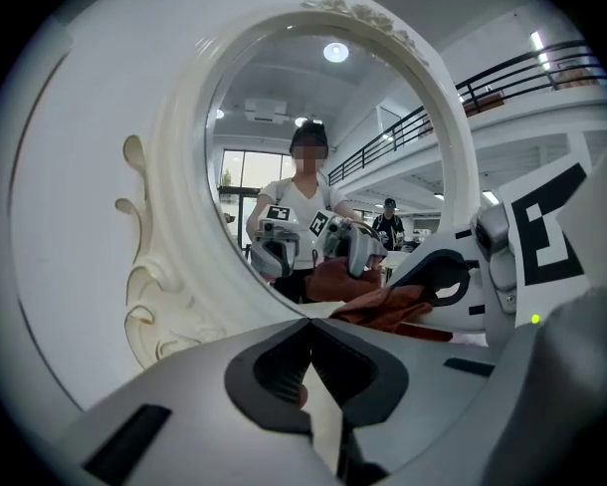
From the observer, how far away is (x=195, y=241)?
0.113 meters

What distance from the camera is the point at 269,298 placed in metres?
0.159

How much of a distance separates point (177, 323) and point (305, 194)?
0.658 m

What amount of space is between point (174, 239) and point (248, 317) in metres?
0.098

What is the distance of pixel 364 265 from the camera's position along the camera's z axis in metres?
0.233

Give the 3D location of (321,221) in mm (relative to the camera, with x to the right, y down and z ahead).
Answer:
(41, -48, 329)

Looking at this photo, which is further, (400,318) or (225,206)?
(225,206)

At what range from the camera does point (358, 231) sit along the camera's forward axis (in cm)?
25.8

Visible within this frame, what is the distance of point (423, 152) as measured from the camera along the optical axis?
2057 millimetres

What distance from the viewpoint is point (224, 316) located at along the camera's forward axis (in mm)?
125

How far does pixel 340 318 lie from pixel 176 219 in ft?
0.547

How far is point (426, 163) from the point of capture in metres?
2.048

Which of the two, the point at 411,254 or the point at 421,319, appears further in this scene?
the point at 411,254

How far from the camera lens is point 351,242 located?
257 millimetres

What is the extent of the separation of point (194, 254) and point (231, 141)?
24.275 ft

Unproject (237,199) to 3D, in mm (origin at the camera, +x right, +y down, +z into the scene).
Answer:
(-2799, -1837, 5965)

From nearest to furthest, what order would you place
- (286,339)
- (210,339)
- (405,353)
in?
(405,353) < (286,339) < (210,339)

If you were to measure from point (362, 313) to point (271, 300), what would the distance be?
0.318 ft

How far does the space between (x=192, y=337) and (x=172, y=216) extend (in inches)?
4.81

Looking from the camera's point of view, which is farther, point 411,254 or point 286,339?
point 411,254

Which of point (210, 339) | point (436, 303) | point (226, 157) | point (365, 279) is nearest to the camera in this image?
point (436, 303)

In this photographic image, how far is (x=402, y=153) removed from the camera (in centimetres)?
248.1

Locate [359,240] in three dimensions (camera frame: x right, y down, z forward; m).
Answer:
(0.095, -0.004, 0.245)
